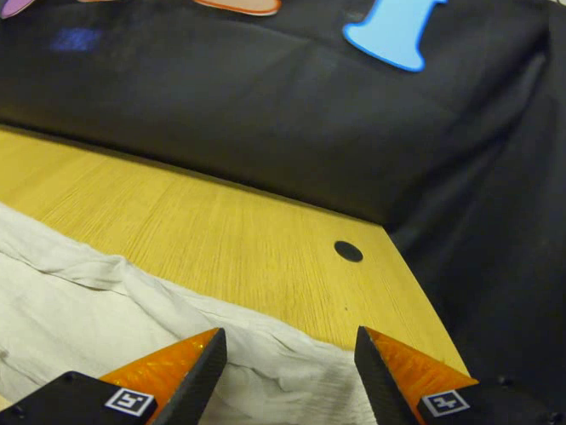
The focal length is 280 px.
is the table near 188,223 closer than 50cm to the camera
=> Yes
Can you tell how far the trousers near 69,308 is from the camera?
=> Roughly 16.5cm
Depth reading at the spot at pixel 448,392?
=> Roughly 6.2cm
